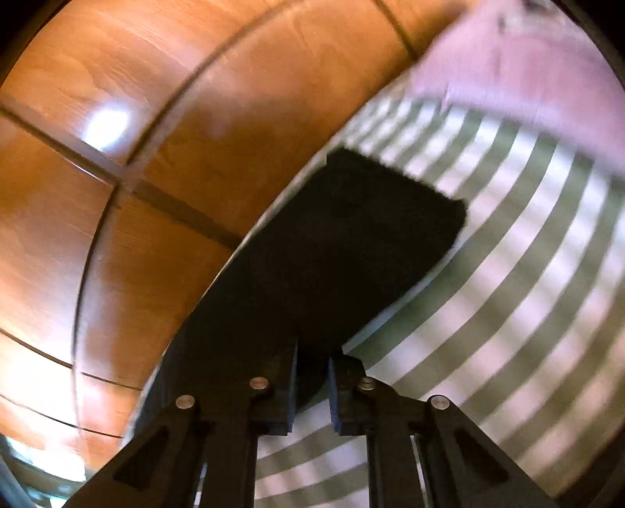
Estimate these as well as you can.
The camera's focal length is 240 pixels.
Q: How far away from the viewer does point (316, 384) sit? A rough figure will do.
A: 12 centimetres
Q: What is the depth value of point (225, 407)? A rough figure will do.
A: 7 centimetres
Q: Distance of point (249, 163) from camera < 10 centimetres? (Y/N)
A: N
